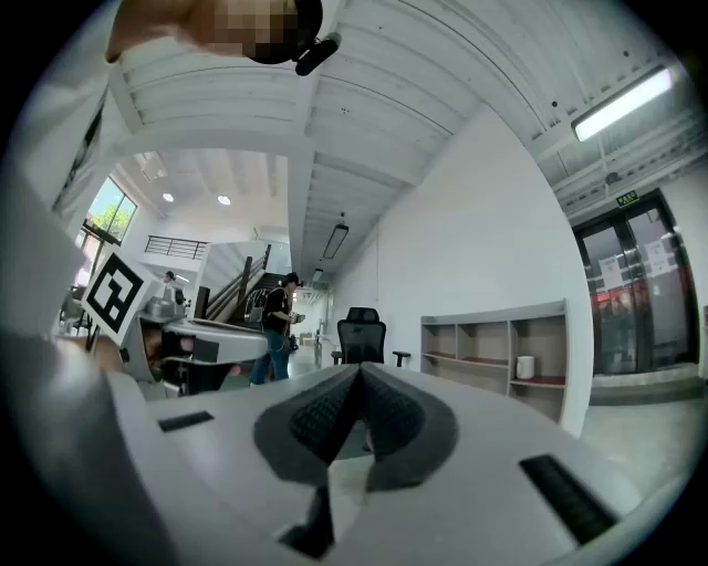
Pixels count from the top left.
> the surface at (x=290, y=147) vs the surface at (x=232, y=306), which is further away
The surface at (x=232, y=306).
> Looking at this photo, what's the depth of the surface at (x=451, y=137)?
Approximately 114 cm.
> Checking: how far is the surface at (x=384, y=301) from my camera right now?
Approximately 198 cm.
